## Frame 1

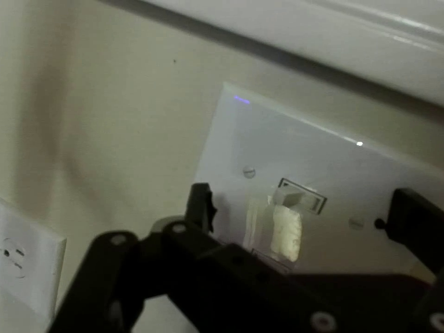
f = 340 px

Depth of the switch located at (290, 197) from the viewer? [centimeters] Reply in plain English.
17.6 cm or so.
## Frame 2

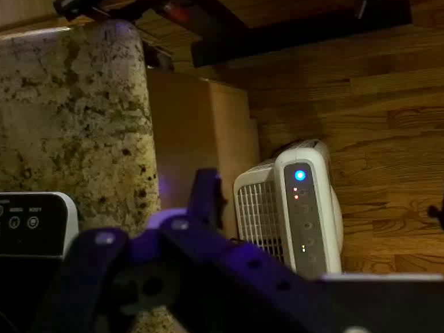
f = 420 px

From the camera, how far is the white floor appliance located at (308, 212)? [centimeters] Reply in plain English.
Roughly 95.4 cm from the viewpoint.
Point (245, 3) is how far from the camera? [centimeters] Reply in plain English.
Close to 129.2 cm.
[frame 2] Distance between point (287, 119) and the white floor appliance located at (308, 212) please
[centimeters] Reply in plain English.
About 43.7 cm apart.
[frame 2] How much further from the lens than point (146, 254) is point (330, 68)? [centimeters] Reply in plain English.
113.4 cm more distance.
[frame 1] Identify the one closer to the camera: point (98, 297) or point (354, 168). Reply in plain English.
Closer: point (98, 297)
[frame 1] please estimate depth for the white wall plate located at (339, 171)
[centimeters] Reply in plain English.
16.3 cm, roughly.
